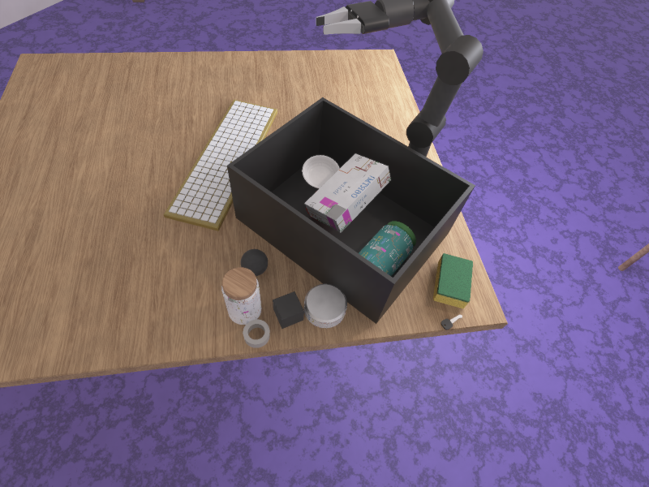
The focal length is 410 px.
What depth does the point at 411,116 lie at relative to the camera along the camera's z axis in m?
1.201

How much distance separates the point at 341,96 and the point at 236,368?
1.053 meters

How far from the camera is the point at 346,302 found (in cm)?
81.4

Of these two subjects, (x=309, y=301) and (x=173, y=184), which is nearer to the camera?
(x=309, y=301)

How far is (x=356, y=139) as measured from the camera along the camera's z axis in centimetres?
95.4

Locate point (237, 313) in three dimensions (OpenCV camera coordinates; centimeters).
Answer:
(-16.1, 13.0, 75.7)

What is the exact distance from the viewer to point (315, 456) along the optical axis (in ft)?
4.647

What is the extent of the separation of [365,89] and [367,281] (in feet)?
2.458

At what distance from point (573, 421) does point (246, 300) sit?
58.00 inches

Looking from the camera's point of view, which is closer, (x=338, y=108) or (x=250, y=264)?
(x=250, y=264)

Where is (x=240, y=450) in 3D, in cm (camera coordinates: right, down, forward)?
(-28.9, 71.1, 141.0)

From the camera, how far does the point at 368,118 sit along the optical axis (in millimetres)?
1183

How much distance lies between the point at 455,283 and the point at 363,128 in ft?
1.293

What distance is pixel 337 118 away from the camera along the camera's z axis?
37.43 inches

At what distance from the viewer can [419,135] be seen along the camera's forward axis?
2.865 feet

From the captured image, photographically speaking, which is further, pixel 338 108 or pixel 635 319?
pixel 635 319

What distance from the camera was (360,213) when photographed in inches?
38.55
